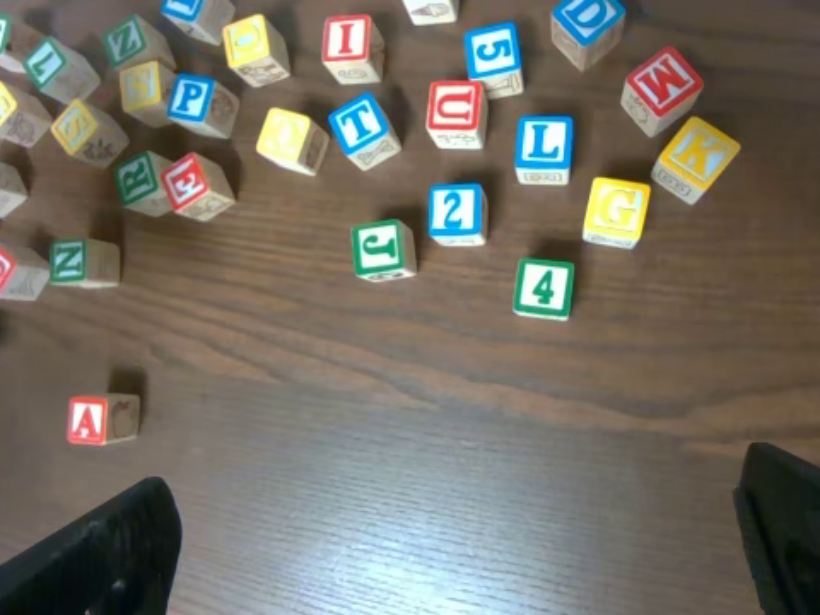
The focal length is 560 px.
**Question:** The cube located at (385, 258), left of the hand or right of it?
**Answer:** left

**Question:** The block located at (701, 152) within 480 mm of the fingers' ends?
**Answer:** yes

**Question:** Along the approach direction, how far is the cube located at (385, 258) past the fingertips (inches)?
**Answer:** 9.2 in

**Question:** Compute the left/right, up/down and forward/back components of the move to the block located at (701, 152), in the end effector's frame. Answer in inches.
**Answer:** right: 5.4 in / up: 0.9 in / forward: 8.9 in

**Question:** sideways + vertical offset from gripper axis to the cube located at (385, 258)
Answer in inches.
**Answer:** left: 1.3 in / down: 1.5 in

